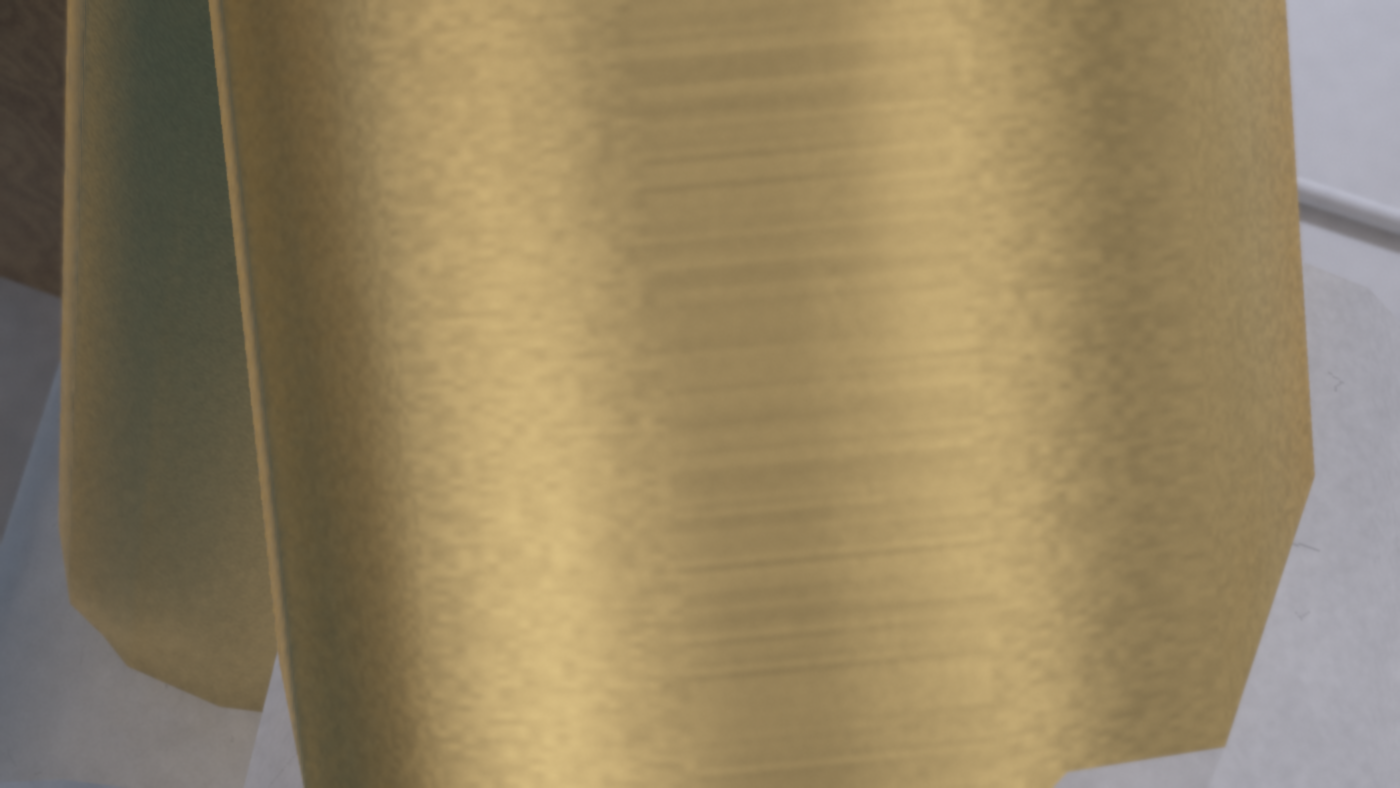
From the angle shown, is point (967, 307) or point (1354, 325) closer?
point (967, 307)

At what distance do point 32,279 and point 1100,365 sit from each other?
55.7 centimetres

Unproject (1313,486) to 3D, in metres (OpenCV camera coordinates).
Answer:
(0.045, 0.007, 0.166)

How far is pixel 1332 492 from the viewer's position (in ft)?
0.55

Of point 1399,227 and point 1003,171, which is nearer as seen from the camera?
point 1003,171

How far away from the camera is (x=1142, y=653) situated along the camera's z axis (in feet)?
0.49

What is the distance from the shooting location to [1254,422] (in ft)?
0.52

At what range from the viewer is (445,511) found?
5.85 inches

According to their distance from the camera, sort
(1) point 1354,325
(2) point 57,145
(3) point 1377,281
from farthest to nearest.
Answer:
1. (3) point 1377,281
2. (2) point 57,145
3. (1) point 1354,325

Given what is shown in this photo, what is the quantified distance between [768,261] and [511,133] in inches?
0.73

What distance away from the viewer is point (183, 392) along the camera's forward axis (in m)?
0.31

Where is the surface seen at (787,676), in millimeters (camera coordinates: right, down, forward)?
(6, 18, 143)

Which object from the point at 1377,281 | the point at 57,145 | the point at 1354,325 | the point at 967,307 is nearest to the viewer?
the point at 967,307

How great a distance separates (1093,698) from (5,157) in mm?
501

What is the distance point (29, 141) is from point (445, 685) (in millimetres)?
466

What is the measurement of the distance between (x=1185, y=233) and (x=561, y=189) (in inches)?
1.64

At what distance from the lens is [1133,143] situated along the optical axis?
0.15 metres

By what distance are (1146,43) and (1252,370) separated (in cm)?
2.5

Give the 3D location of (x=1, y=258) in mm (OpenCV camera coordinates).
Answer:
(-203, -39, 653)

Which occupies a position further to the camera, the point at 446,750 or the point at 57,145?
the point at 57,145

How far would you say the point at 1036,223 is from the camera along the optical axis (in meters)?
0.14

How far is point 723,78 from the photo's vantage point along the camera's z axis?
13.9 cm

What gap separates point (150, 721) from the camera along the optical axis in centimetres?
40.5
